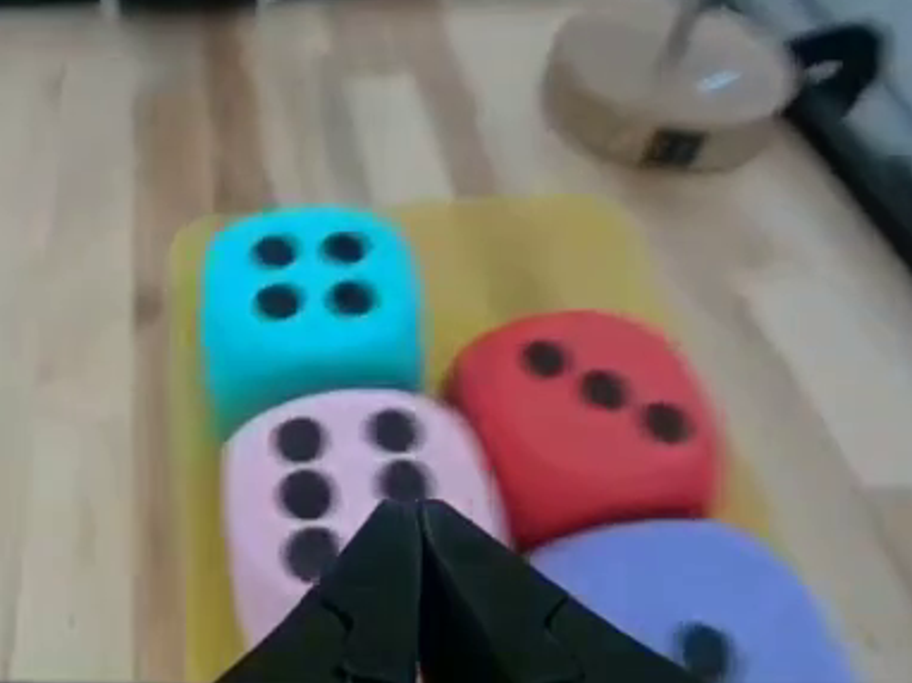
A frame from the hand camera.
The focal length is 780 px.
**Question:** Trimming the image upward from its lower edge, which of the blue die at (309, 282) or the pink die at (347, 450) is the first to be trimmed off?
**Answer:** the pink die

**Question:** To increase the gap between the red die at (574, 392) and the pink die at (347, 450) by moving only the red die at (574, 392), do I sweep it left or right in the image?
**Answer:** right

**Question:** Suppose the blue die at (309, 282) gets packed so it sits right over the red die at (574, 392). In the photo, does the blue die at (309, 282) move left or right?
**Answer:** right

